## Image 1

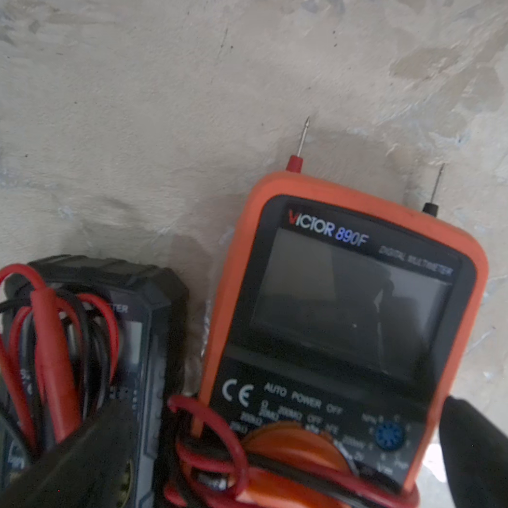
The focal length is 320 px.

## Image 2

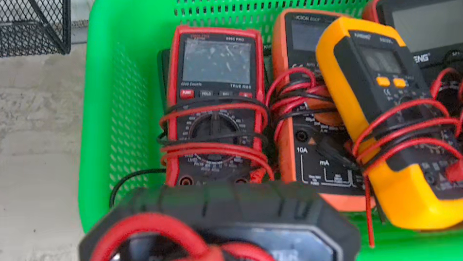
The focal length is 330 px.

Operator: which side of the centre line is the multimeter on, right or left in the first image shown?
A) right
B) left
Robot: A
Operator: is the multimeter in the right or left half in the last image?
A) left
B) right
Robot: B
